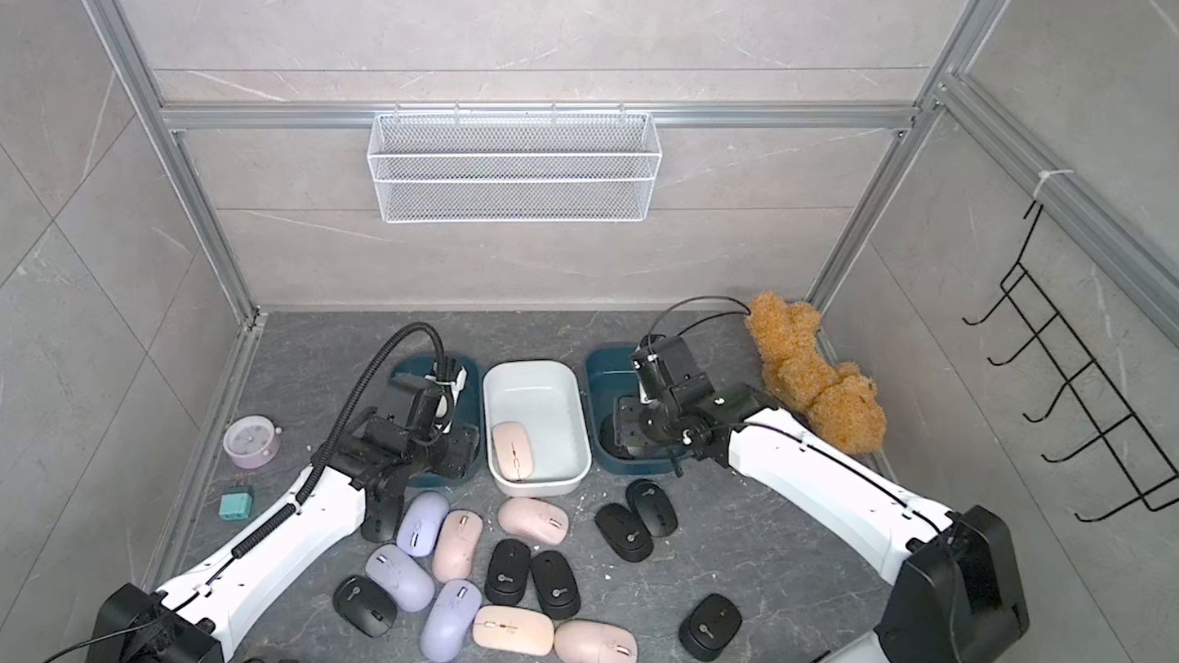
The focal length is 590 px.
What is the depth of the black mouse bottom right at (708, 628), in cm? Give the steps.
Real size: about 9.4 cm
Edges: (685, 651), (731, 605)
Size in the image = sqrt((731 - 685)^2 + (651 - 605)^2) = 65 px
Depth = focal length * real size / size in the image = 590 * 9.4 / 65 = 85.3 cm
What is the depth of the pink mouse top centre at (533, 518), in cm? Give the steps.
Real size: about 12.1 cm
Edges: (497, 504), (569, 533)
Size in the image = sqrt((569 - 497)^2 + (533 - 504)^2) = 78 px
Depth = focal length * real size / size in the image = 590 * 12.1 / 78 = 91.5 cm
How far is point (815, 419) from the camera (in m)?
0.985
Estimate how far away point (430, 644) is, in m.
0.813
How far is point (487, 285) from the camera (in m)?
1.226
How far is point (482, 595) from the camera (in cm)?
85.4
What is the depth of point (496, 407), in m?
1.065
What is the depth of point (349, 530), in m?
0.568
